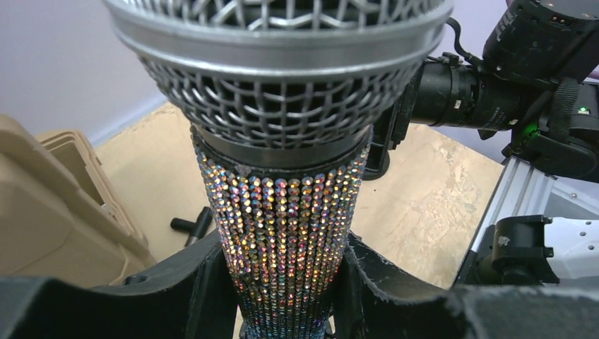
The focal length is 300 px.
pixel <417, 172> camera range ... 63.1 cm
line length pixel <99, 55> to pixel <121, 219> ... 39.2 cm
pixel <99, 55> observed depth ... 56.7 cm
